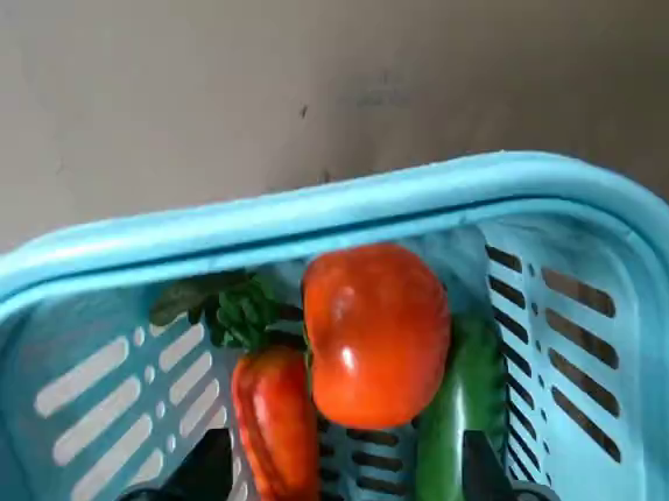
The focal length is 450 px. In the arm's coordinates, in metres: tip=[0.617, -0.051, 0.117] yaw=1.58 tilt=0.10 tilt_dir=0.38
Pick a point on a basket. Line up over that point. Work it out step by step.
Basket: pixel (349, 206)
Going straight down, the gripper lands at: (351, 389)
Gap right in the picture ≈ 0.003 m
Gap up in the picture ≈ 0.082 m
Picture right, in the arm's axes = (cos(yaw), sin(yaw)) = (cos(1.58), sin(1.58)) = (-0.009, 1.000)
Picture up, in the arm's axes = (-sin(yaw), cos(yaw)) = (-1.000, -0.009)
Move = gap right × picture right + gap up × picture up = 0.003 × (-0.009, 1.000) + 0.082 × (-1.000, -0.009) = (-0.082, 0.002) m
New position = tip + move = (0.617, -0.051) + (-0.082, 0.002) = (0.535, -0.049) m
Length of the move = √((-0.082)² + 0.002²) = 0.082 m
Lined up already (within 0.02 m)? 0.082 ≥ 0.02, so no
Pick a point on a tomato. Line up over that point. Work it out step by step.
Tomato: pixel (375, 338)
Going straight down, the gripper lands at: (351, 389)
Gap right in the picture ≈ 0.010 m
Gap up in the picture ≈ 0.024 m
Picture right, in the arm's axes = (cos(yaw), sin(yaw)) = (cos(1.58), sin(1.58)) = (-0.009, 1.000)
Picture up, in the arm's axes = (-sin(yaw), cos(yaw)) = (-1.000, -0.009)
Move = gap right × picture right + gap up × picture up = 0.010 × (-0.009, 1.000) + 0.024 × (-1.000, -0.009) = (-0.024, 0.010) m
New position = tip + move = (0.617, -0.051) + (-0.024, 0.010) = (0.593, -0.041) m
Length of the move = √((-0.024)² + 0.010²) = 0.026 m
Lined up already (within 0.02 m)? 0.026 ≥ 0.02, so no
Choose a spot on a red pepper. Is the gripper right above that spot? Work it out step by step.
Red pepper: pixel (276, 424)
Going straight down, the gripper lands at: (351, 389)
Gap right in the picture ≈ -0.039 m
Gap up in the picture ≈ -0.033 m
Picture right, in the arm's axes = (cos(yaw), sin(yaw)) = (cos(1.58), sin(1.58)) = (-0.009, 1.000)
Picture up, in the arm's axes = (-sin(yaw), cos(yaw)) = (-1.000, -0.009)
Move = gap right × picture right + gap up × picture up = -0.039 × (-0.009, 1.000) + (-0.033) × (-1.000, -0.009) = (0.033, -0.039) m
New position = tip + move = (0.617, -0.051) + (0.033, -0.039) = (0.650, -0.090) m
Length of the move = √(0.033² + (-0.039)²) = 0.051 m
Lined up (within 0.02 m)? 0.051 ≥ 0.02, so no
